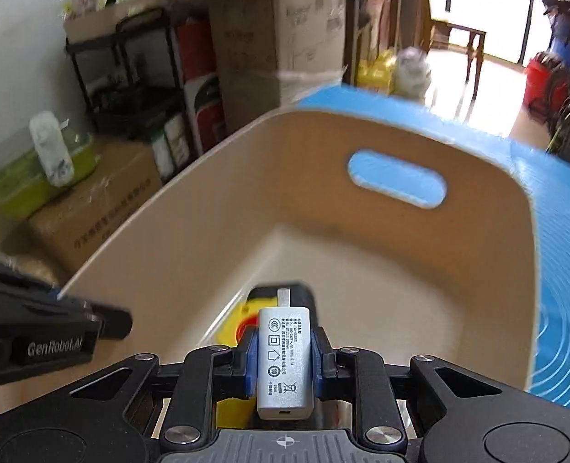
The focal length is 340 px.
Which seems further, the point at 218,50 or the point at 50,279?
the point at 218,50

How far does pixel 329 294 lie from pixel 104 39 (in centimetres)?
88.0

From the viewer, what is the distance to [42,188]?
0.715 meters

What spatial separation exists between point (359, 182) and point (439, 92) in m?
1.830

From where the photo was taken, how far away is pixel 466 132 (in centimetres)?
46.2

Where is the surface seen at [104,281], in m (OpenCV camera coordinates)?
(-0.097, 0.025, 0.164)

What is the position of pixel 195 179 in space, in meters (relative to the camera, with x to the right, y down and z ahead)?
(-0.056, -0.033, 0.208)

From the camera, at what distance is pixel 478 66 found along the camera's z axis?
1.516 metres

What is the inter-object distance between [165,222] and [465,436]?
186 millimetres

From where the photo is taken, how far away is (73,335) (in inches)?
3.87

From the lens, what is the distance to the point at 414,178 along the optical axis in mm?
383

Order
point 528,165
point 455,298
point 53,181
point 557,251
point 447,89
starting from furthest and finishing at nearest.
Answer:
point 447,89 → point 53,181 → point 528,165 → point 557,251 → point 455,298

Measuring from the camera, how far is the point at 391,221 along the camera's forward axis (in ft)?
0.913

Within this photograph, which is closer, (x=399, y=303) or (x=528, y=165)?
(x=399, y=303)

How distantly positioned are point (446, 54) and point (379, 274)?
8.418 ft

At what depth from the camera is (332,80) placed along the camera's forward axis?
1126 mm

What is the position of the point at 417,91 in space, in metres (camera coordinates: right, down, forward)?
(0.675, -0.734, 1.566)

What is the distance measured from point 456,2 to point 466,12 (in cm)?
11.8

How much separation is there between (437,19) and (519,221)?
1875mm

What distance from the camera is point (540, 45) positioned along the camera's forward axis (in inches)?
76.94

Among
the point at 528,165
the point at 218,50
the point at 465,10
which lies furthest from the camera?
the point at 465,10

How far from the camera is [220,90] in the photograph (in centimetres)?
108.1

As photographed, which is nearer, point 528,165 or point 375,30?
point 528,165
